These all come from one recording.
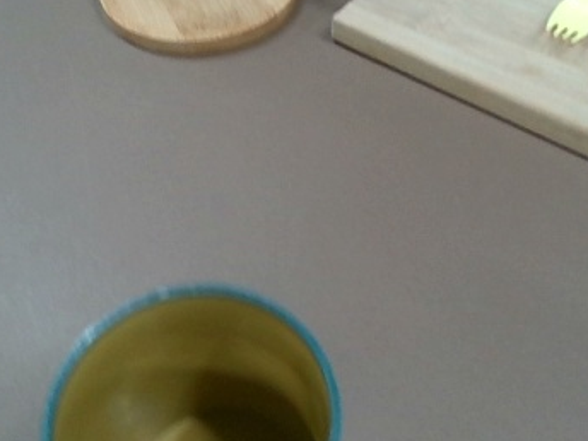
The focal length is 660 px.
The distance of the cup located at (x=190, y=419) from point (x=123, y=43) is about two hundred seventy millimetres.
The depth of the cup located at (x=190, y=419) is two hundred fifty-nine millimetres.
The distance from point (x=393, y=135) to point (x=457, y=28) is eighty-eight millimetres.
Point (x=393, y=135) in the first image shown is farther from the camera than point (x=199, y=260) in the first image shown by fifty-two millimetres.
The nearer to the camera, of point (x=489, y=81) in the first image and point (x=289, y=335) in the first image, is point (x=289, y=335) in the first image.
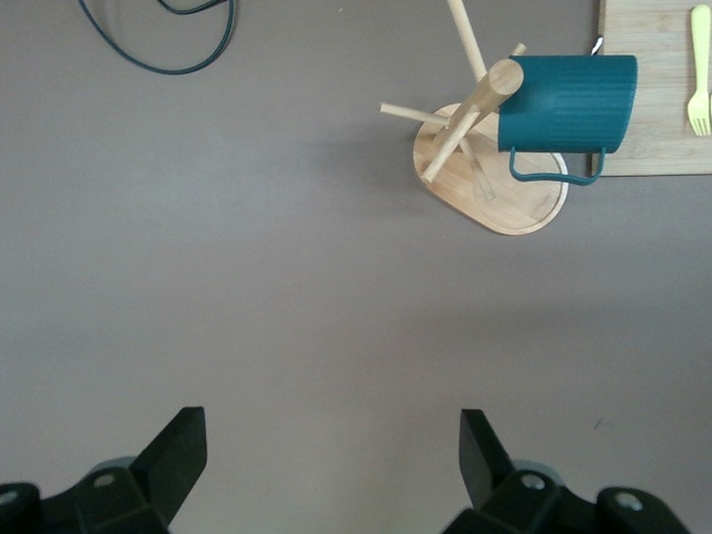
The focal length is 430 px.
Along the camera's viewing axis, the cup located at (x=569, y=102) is three hundred forty-three millimetres out.
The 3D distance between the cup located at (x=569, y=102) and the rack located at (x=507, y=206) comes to two hundred fifty millimetres.
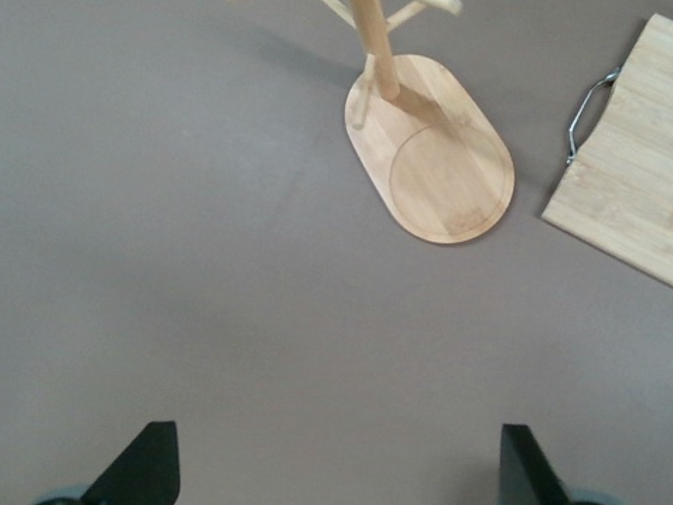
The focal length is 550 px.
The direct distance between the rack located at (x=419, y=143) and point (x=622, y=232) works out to two hundred twenty-three millimetres.
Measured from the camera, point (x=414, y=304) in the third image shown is five hundred sixty-eight millimetres away.
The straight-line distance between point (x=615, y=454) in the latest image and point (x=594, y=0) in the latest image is four hundred sixty-eight millimetres.
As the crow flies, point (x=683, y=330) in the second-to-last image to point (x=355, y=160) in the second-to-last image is five hundred twenty-five millimetres.
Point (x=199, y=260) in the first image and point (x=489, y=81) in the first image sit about one hundred ninety-three millimetres from each other.
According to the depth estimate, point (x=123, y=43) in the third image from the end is four hundred thirty-one millimetres from the camera.
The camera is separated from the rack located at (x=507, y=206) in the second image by five hundred eighty-six millimetres.
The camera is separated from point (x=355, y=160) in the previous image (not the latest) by five hundred ninety-three millimetres.
